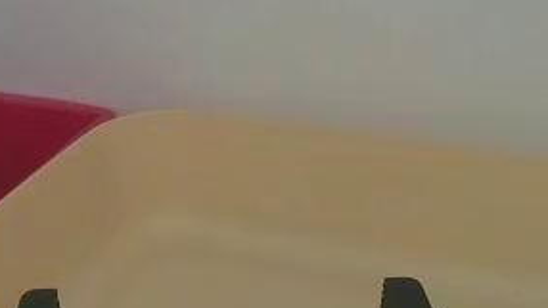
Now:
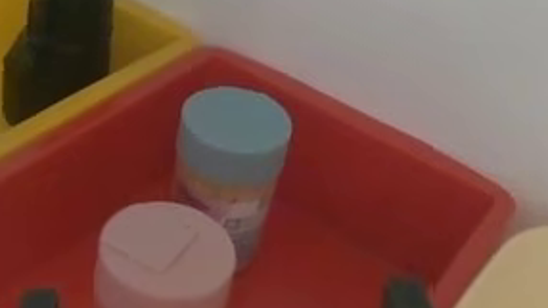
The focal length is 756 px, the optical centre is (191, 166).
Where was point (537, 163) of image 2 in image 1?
[122, 85]
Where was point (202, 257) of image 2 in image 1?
out of view
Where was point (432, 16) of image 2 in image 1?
[20, 5]
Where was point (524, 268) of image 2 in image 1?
[120, 150]
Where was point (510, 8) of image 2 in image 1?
out of view
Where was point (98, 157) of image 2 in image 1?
out of view
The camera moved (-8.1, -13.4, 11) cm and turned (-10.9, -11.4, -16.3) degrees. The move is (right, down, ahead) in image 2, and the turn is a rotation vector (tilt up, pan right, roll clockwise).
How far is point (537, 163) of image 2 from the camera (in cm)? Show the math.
Match in image 1: (122, 85)
Lens distortion: small
With the camera's turn undone = (122, 85) rotated by (10.9, 11.4, 16.3) degrees = (320, -60)
Disparity in y = -60 − 163 = -223 px
Pixels from centre = -60 − 166 = -226 px
Depth = (focal length × move down − pixels from centre × move ahead) ÷ disparity = (756 × (-13.4) − (-226) × 11) ÷ (-223) = (-10130.4 − (-2486)) ÷ (-223) = -7644.4 ÷ (-223) = 34.3 cm
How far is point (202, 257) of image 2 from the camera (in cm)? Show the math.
Match in image 1: out of view, so can't triangulate
Depth by eye ≈ 26.4 cm
